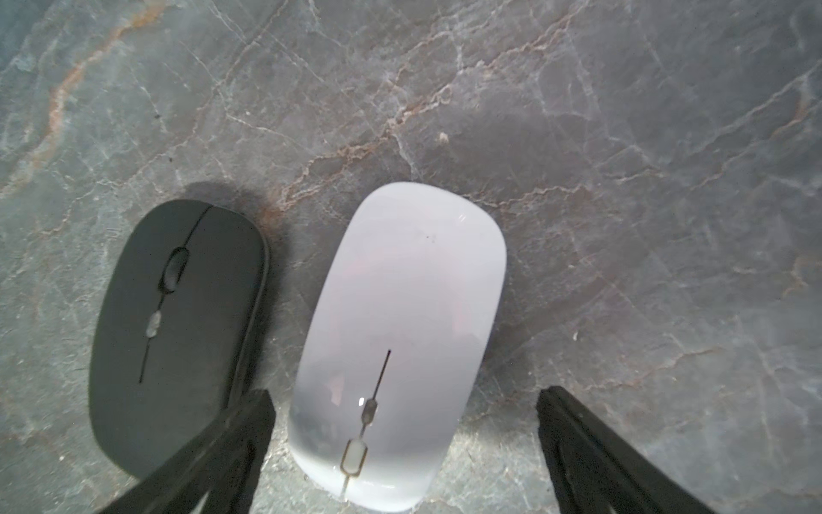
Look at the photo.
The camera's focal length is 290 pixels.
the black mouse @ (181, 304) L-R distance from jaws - left by 0.080 meters
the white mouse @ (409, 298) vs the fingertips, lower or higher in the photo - higher
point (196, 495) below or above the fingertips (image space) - below
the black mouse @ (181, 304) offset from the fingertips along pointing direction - 0.020 meters
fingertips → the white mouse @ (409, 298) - 0.036 meters
